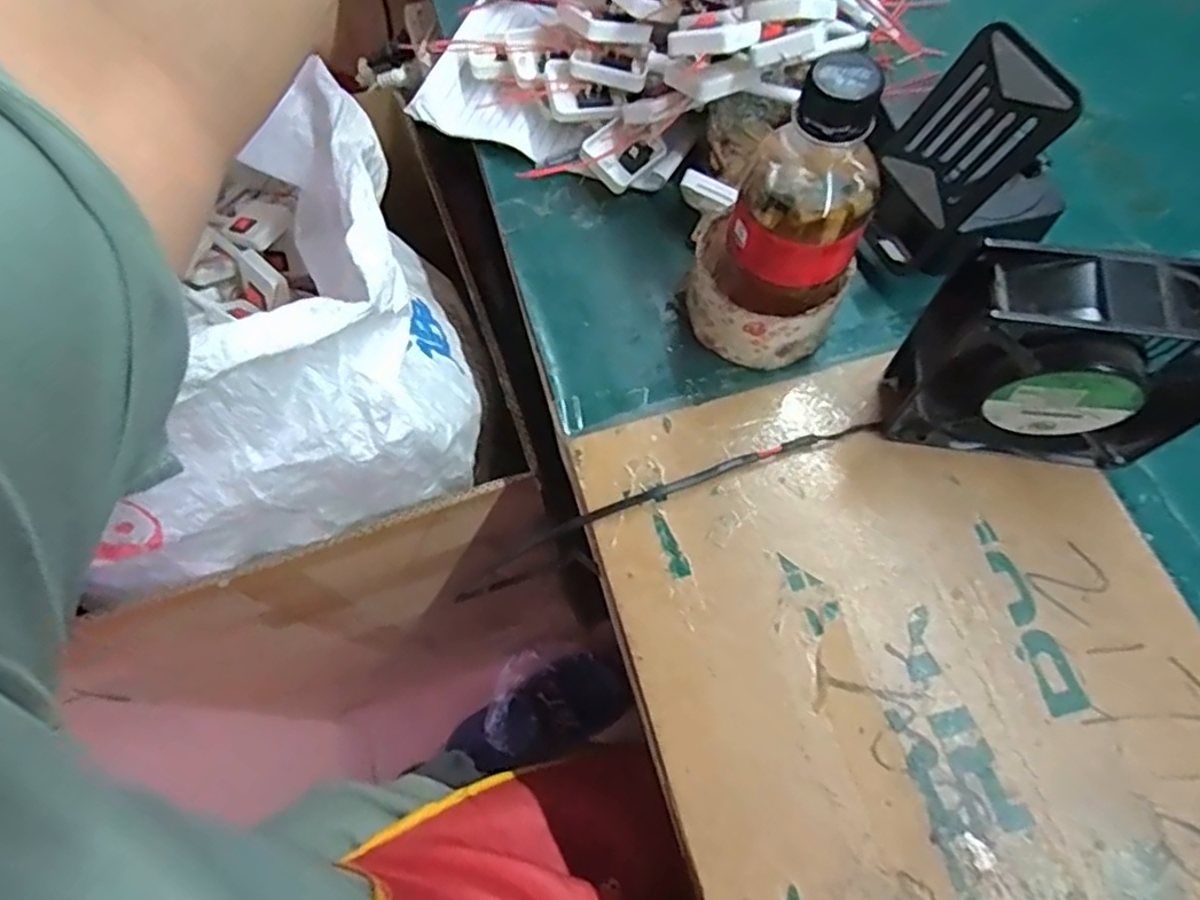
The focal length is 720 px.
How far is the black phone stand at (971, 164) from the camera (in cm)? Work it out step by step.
Opposite edges: (1005, 23), (872, 265)
Actual span ≈ 15.0 cm
Span in pixels = √((1005 − 872)² + (265 − 23)²) = 276 px
Depth = focal length × actual span ÷ span in pixels = 720 × 15.0 ÷ 276 = 39.1 cm
